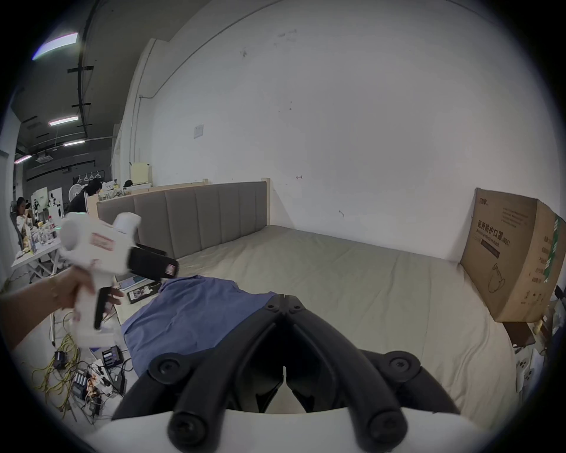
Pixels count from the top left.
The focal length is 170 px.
Prompt: Please tell me the depth of the surface at 271,172 as seen from the camera. [m] Use a full sentence.
Response: The depth of the surface at 271,172 is 1.30 meters.

Prompt: Tell me the depth offset from the surface at 168,265 to the surface at 212,165. [m] Use a full sentence.
Response: Depth-wise, the surface at 212,165 exceeds the surface at 168,265 by 1.47 meters.

Prompt: What's the distance between the surface at 271,172 and the surface at 168,265 in m? Use a full sentence.
Response: The real-world distance between the surface at 271,172 and the surface at 168,265 is approximately 1.20 meters.

